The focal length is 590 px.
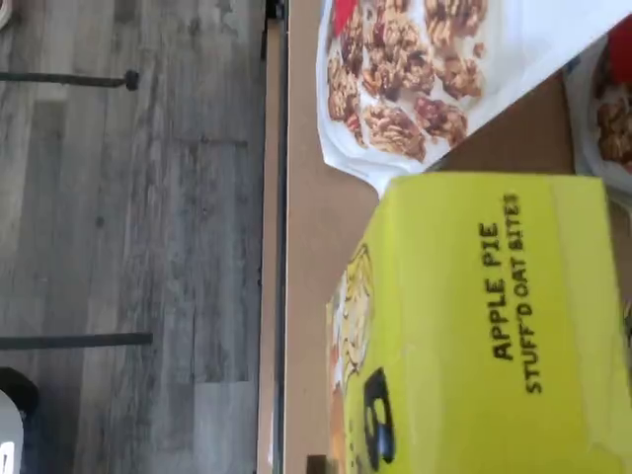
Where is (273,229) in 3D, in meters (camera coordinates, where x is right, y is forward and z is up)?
(-0.082, 0.944, 0.029)

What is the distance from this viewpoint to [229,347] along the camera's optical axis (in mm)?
954

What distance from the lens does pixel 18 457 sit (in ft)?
2.12

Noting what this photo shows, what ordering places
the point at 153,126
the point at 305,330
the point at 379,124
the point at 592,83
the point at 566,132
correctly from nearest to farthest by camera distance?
the point at 379,124 → the point at 305,330 → the point at 592,83 → the point at 566,132 → the point at 153,126

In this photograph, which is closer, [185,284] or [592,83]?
[592,83]

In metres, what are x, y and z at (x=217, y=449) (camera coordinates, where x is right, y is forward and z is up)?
(-0.162, 0.909, -0.307)

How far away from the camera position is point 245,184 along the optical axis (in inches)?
40.77

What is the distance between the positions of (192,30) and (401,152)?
97.9 centimetres

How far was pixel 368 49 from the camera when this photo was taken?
22.7cm

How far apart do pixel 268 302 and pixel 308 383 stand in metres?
0.66

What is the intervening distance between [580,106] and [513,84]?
0.14m

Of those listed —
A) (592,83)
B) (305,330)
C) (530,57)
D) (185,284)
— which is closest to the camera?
(530,57)

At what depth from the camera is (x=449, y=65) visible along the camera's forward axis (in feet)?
0.63

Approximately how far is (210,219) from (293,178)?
2.444 feet

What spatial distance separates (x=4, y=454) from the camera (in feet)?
2.01

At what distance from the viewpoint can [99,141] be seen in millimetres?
1027

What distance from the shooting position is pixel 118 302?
95.3cm

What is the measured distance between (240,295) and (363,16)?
0.79m

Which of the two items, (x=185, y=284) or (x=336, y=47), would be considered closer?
(x=336, y=47)

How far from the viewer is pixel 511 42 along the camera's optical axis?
0.554 ft

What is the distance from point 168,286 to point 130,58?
1.406 feet

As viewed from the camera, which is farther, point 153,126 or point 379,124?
point 153,126

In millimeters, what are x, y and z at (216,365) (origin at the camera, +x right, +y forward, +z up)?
(-170, 944, -187)
